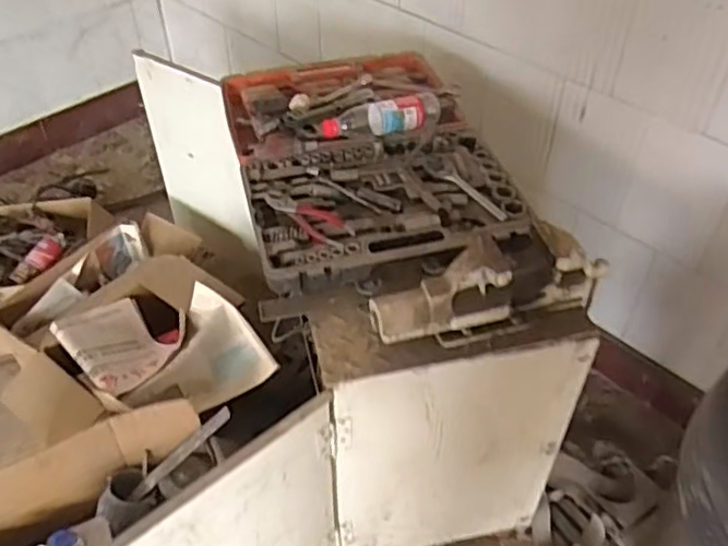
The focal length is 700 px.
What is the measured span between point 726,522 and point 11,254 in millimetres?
1993

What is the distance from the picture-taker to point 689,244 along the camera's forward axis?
5.110 feet

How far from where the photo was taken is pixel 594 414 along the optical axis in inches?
74.24

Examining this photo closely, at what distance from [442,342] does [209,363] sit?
0.681 meters

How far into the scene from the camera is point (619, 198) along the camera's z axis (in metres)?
1.616

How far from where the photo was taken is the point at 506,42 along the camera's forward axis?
1635 mm

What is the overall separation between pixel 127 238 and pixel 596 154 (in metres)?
1.263

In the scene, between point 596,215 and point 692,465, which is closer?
point 692,465

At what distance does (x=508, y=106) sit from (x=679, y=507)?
98.3cm

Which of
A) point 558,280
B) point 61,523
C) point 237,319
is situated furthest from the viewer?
point 237,319

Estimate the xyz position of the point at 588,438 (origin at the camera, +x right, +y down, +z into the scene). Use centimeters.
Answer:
(61.4, 45.1, 190.4)

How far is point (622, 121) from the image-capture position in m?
1.509

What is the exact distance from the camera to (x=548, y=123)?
1.644m

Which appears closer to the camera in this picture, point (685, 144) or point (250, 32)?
point (685, 144)

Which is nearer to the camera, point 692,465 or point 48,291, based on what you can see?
point 692,465

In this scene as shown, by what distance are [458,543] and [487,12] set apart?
1223 mm

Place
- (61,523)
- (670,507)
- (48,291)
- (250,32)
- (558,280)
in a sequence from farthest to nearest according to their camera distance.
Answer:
(250,32), (48,291), (61,523), (670,507), (558,280)

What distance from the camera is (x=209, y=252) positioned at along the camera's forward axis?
223.1cm

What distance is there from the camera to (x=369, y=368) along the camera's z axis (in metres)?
1.028

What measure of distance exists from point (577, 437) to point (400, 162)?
1.015 m

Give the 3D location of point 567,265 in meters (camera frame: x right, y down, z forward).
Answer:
(0.294, -0.010, 1.009)

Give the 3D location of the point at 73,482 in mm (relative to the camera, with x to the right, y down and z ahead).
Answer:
(-561, 404, 1349)

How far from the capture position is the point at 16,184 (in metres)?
2.599
